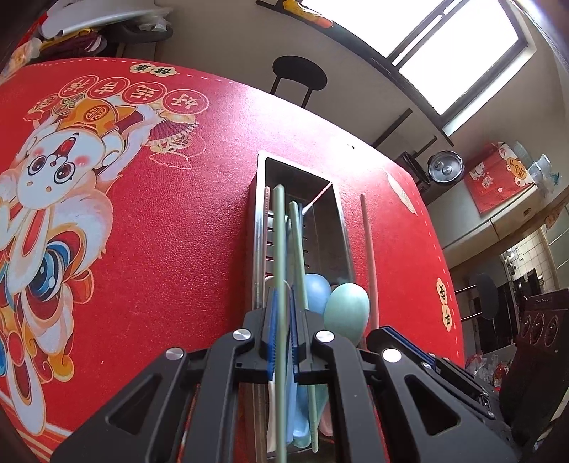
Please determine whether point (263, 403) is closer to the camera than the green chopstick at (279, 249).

Yes.

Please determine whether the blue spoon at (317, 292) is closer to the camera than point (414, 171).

Yes.

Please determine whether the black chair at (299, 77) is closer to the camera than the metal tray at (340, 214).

No.

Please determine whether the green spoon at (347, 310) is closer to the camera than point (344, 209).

Yes.

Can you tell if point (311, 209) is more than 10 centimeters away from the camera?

Yes.

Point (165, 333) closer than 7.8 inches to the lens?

Yes.

